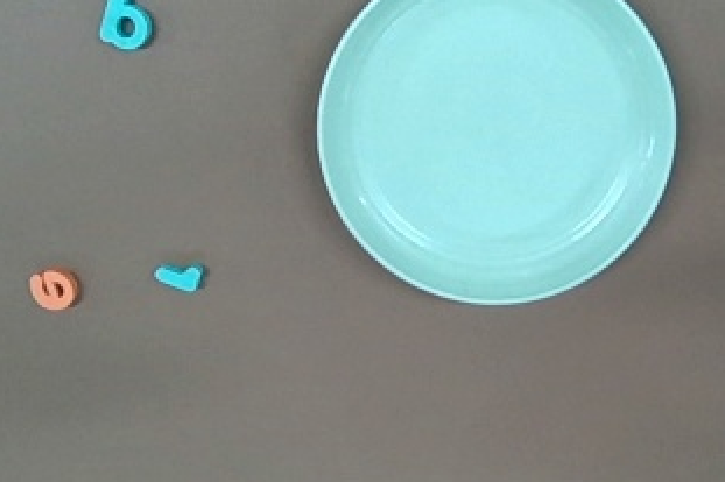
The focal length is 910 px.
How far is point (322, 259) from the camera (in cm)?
54.7
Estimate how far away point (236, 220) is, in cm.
53.8
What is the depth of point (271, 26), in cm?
50.3
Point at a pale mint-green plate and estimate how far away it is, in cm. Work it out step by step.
Pixel: (500, 124)
Edge pixels: (318, 128), (674, 128)
Size in the image = 674 − 318 = 356 px
Actual size ≈ 19.8 cm
Depth = focal length × actual size ÷ size in the image = 910 × 19.8 ÷ 356 = 50.6 cm
